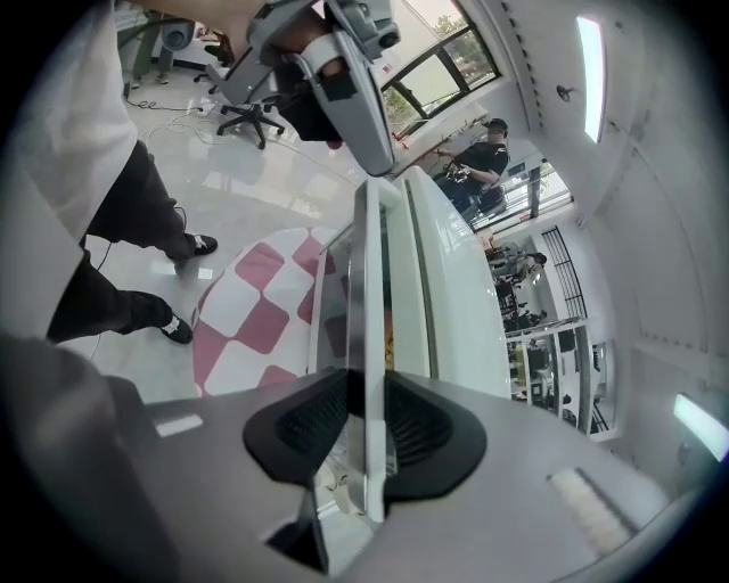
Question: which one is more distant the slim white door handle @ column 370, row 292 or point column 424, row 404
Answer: The slim white door handle @ column 370, row 292 is further.

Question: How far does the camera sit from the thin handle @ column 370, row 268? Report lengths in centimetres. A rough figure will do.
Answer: 12 centimetres, roughly.

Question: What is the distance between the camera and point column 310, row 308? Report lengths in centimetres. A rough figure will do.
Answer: Maybe 32 centimetres.

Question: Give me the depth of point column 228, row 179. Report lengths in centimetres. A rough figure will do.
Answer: Looks like 87 centimetres.

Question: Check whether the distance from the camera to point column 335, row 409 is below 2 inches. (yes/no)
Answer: No.

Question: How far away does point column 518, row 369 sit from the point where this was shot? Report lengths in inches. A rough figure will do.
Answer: 69 inches or so.

